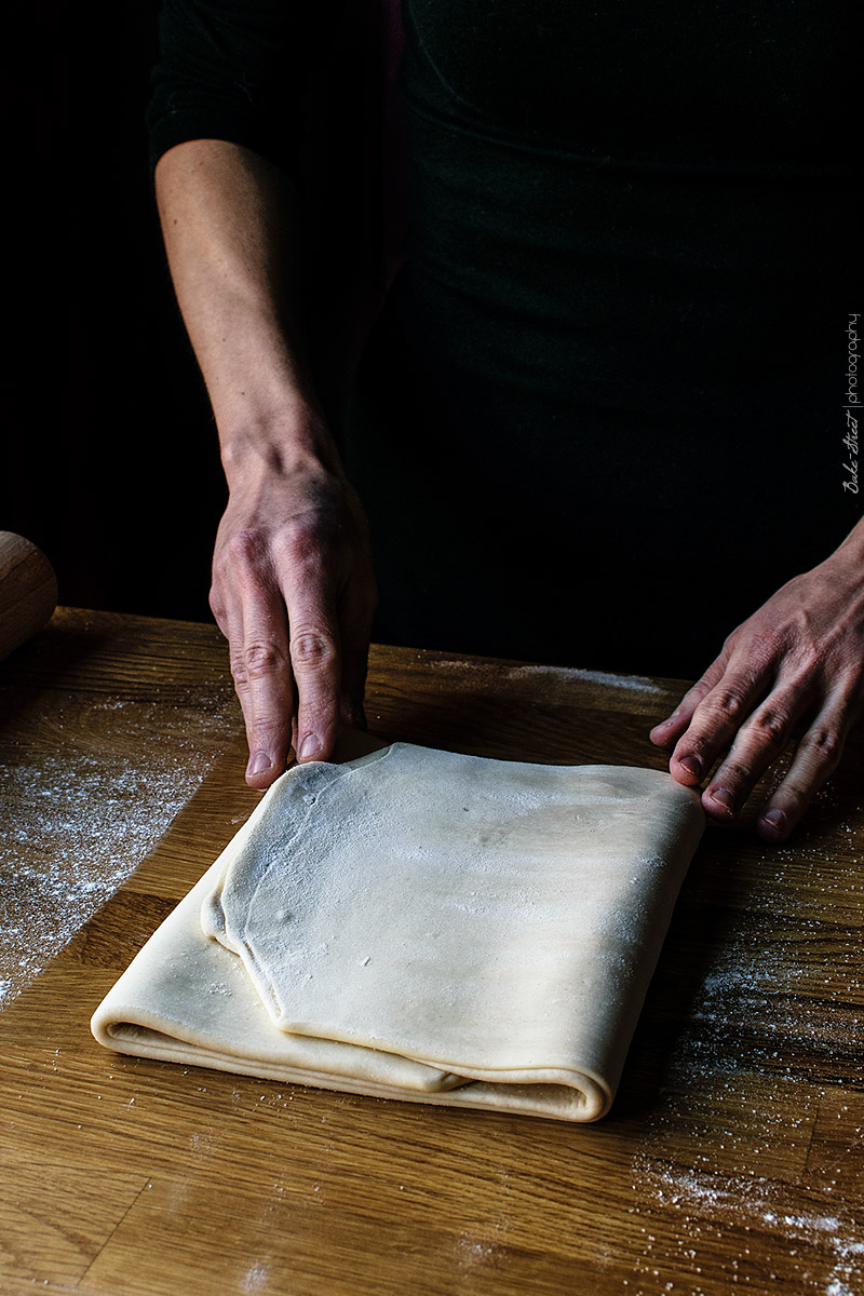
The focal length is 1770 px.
| the folded puff pastry dough range from camera (cm) | 72.2 |
| the folded puff pastry dough len (cm) | 24.0 |
